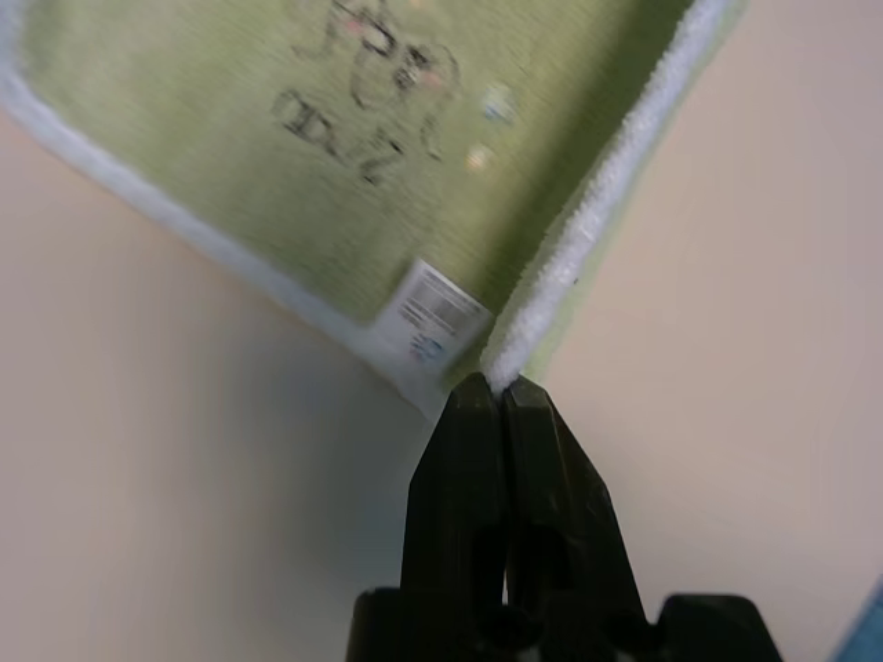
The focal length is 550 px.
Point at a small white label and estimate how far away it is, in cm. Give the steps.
Pixel: (431, 320)
Edges: (396, 363), (456, 286)
Size in the image = √((456 − 396)² + (363 − 286)²) = 98 px
True size ≈ 2.9 cm
Depth = focal length × true size ÷ size in the image = 550 × 2.9 ÷ 98 = 16.3 cm
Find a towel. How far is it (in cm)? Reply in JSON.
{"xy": [415, 168], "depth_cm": 15.8}
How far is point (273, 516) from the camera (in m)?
0.17
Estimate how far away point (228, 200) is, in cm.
15.7
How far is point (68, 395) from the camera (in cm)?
16.3
